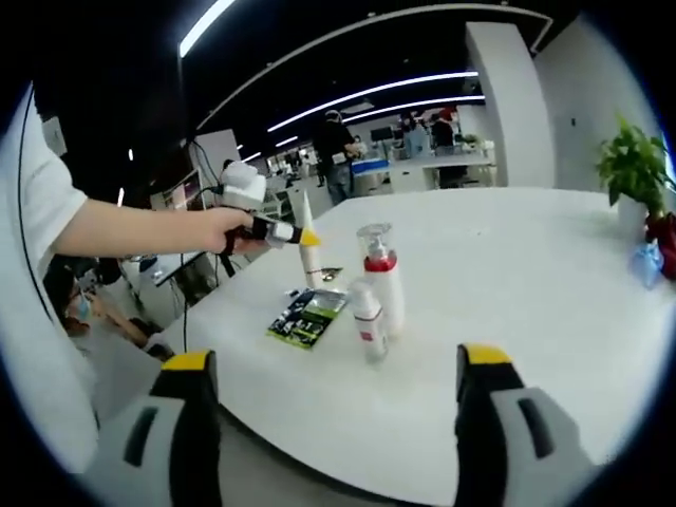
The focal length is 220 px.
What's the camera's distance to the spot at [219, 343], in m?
Roughly 0.377 meters.
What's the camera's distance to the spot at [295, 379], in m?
Roughly 0.273 meters.
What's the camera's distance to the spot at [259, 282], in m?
Roughly 0.588 meters.
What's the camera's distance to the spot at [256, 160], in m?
Roughly 4.844 meters.
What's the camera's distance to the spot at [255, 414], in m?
Roughly 0.223 meters.
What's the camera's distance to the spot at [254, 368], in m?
Roughly 0.306 meters.
